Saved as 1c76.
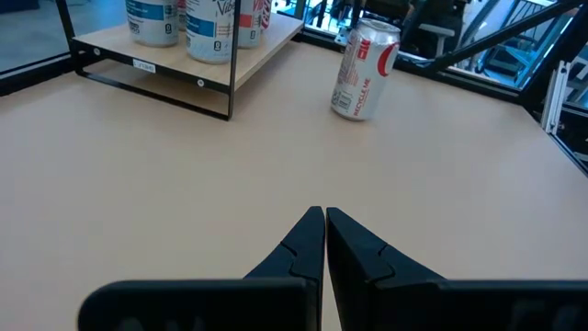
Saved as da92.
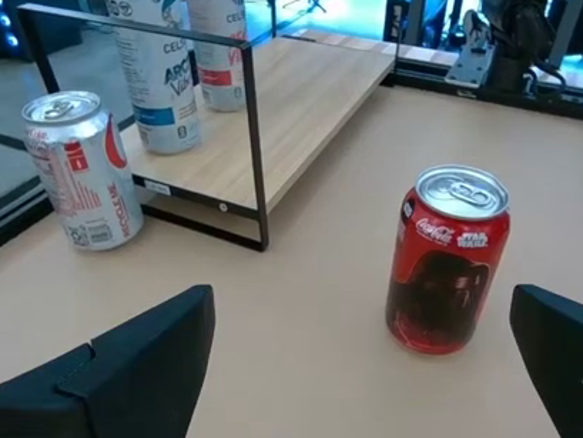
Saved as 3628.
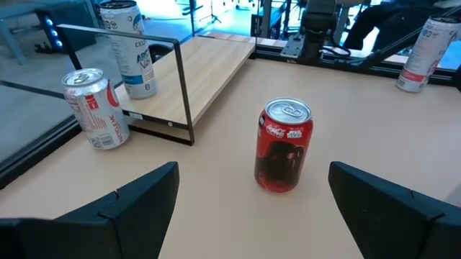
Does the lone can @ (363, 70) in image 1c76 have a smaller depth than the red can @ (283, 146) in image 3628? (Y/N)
N

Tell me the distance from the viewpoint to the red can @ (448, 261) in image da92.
roughly 273 millimeters

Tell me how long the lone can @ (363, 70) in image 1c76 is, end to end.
roughly 138 millimeters

